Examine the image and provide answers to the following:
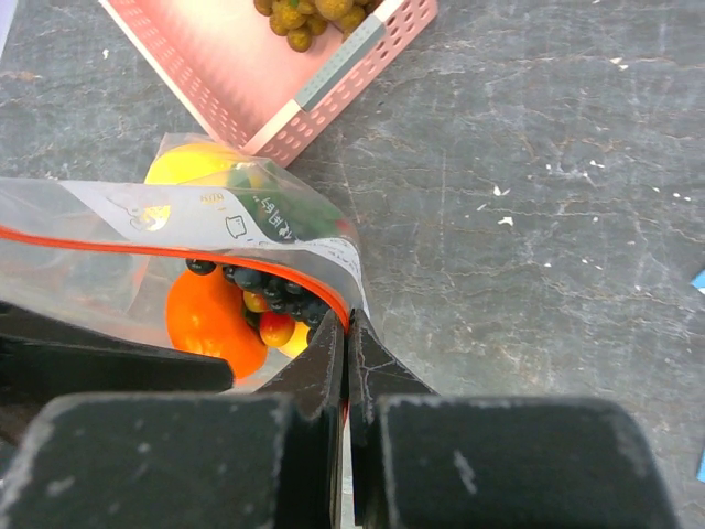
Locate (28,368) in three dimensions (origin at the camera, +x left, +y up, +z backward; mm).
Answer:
(98, -31, -128)

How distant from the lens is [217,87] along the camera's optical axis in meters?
0.415

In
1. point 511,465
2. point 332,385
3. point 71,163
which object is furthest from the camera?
point 71,163

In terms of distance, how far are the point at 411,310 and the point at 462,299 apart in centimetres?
4.3

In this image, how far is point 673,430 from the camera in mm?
307

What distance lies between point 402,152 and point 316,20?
133mm

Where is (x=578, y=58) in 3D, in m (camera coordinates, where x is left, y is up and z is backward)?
(-0.176, 0.160, -0.330)

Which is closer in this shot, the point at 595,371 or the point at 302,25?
the point at 595,371

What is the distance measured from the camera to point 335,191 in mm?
382

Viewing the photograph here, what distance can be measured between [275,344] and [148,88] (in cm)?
32.5

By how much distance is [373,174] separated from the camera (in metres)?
0.373

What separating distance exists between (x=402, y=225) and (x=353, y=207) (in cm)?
4.7

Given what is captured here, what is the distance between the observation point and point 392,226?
367 millimetres

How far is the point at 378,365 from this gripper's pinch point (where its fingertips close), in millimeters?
56

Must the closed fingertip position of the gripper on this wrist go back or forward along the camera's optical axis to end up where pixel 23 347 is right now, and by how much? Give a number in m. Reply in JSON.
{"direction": "back", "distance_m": 0.025}

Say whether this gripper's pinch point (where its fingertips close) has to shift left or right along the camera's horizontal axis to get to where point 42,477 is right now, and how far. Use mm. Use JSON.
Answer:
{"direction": "left", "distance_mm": 20}

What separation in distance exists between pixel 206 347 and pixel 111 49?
380 mm

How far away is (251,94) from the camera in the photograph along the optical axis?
1.327ft

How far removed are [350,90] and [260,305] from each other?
19.5 centimetres

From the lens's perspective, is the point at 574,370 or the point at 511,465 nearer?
the point at 511,465

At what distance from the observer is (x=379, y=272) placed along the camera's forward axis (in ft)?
1.211

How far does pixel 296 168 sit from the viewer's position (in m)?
0.393

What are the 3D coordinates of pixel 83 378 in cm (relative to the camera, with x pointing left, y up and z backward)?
(8.8, -3.7, -13.9)

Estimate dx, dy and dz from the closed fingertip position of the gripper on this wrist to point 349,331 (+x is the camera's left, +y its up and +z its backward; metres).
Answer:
(-0.001, -0.002, 0.027)

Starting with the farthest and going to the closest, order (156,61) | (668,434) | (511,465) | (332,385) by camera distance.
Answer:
(156,61) > (668,434) > (332,385) > (511,465)

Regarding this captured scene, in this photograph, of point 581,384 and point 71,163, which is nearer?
point 581,384

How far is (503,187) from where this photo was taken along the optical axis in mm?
343
